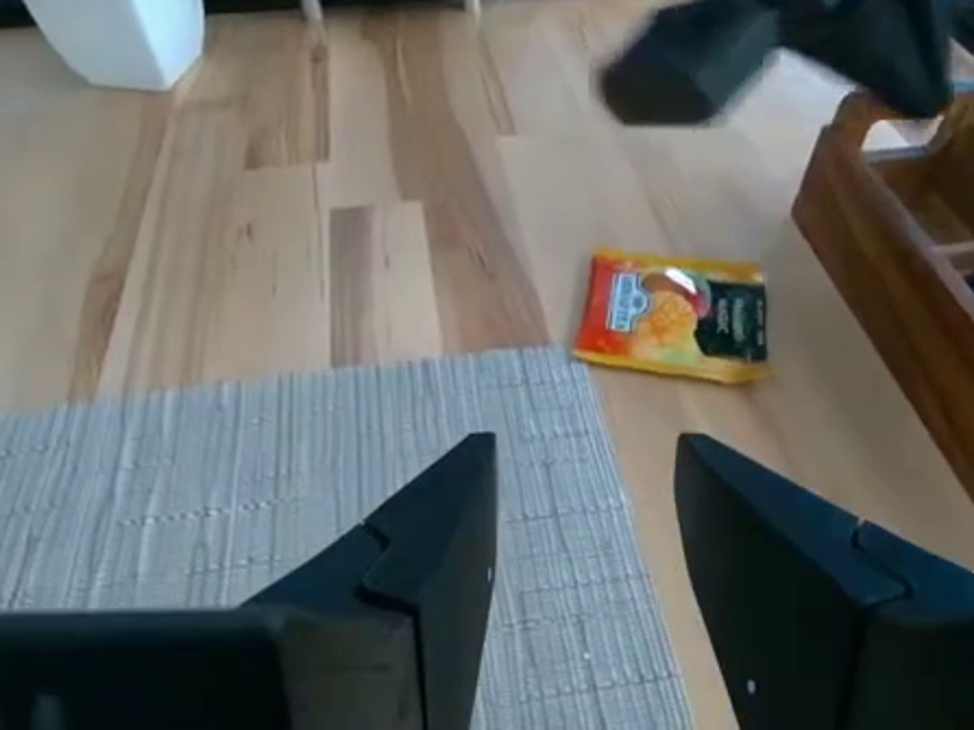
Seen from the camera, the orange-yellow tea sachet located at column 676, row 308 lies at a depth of 30.0 cm.
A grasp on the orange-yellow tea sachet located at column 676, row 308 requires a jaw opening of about 7.5 cm.
